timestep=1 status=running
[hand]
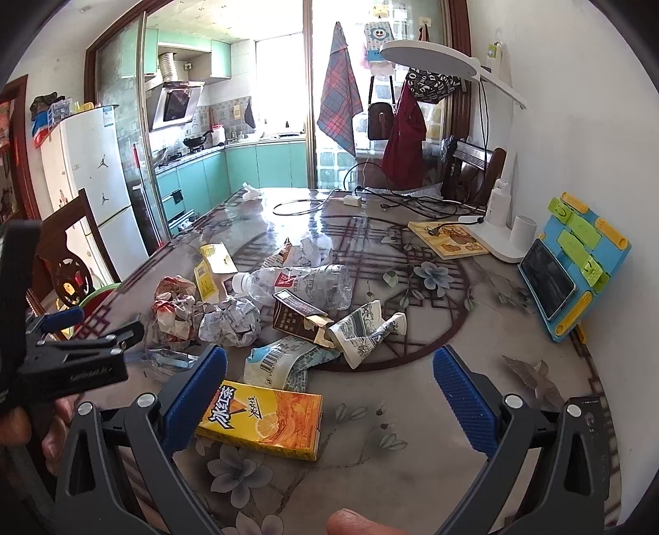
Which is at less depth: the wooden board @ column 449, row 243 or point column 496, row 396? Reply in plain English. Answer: Point column 496, row 396, I think.
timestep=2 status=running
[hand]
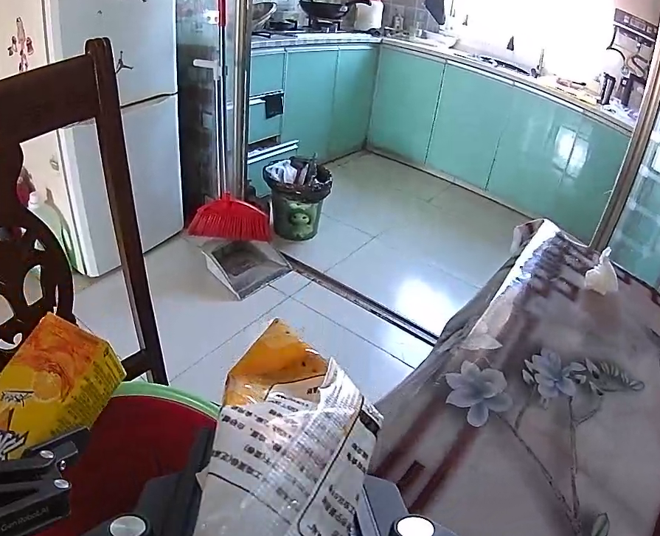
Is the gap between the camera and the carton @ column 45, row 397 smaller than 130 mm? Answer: nope
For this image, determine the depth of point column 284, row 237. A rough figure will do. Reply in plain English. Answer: Maybe 1881 mm.
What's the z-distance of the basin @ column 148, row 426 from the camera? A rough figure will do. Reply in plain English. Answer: About 397 mm from the camera.
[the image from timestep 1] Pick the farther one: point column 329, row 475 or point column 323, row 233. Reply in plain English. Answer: It would be point column 323, row 233.
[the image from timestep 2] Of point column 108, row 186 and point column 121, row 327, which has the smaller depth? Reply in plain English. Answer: Going with point column 108, row 186.
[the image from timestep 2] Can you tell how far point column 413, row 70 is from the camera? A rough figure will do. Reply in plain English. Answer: Its depth is about 2491 mm.
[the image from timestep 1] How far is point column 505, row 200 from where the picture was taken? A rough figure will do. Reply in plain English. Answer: Its depth is about 481 mm.
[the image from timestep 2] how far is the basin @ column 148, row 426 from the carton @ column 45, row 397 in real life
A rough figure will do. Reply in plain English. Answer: It comes to 212 mm.
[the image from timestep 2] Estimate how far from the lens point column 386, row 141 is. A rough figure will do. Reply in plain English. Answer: Roughly 2823 mm.
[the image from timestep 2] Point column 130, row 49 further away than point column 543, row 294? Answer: yep
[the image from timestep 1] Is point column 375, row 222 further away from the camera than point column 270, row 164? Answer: nope
